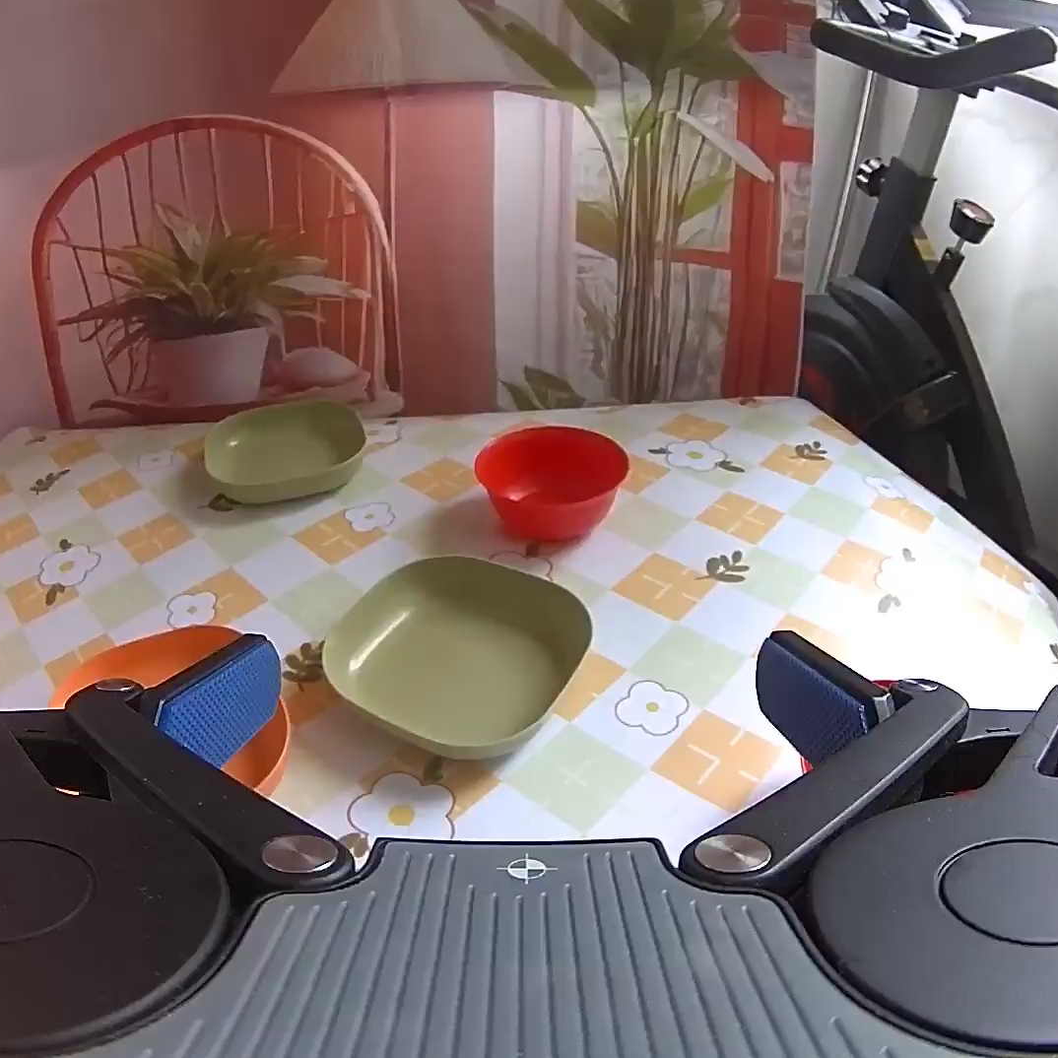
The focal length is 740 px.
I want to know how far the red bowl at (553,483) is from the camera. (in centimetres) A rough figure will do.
about 61 cm

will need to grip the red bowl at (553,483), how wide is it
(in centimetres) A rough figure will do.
about 11 cm

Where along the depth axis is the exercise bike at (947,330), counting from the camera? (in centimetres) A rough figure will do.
about 77 cm

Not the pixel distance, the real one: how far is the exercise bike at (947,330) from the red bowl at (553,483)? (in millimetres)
about 543 mm

